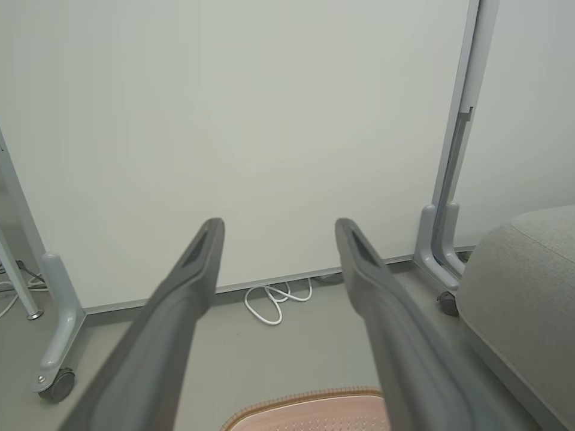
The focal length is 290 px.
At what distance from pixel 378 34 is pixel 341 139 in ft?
0.74

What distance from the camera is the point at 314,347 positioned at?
0.70 meters

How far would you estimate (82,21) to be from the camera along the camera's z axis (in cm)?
47.3

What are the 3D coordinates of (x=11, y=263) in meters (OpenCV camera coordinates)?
(-0.715, 0.126, 0.734)

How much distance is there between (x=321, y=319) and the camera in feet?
2.52

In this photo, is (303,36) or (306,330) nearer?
(303,36)

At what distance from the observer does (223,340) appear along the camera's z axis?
0.72 metres

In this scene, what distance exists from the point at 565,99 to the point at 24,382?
1.51 m

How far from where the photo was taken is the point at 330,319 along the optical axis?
770mm

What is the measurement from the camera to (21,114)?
513 millimetres

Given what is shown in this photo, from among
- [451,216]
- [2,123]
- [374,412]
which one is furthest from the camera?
[451,216]

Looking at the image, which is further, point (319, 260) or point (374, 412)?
point (319, 260)

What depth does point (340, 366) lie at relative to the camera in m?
0.65

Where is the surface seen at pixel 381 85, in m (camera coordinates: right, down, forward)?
(0.209, -0.290, 0.635)

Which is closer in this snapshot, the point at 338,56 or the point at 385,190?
the point at 338,56

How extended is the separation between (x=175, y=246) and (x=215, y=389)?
322 mm

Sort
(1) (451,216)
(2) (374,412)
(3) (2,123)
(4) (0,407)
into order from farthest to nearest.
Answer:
(1) (451,216), (4) (0,407), (3) (2,123), (2) (374,412)

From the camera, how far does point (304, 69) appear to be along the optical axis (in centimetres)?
58.7

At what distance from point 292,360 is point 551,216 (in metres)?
0.59

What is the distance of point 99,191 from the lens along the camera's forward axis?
60.3cm

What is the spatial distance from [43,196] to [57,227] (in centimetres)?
7.5

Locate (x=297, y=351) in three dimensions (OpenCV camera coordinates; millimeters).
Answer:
(24, 317, 689)

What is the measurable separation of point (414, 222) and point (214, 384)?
0.65 m
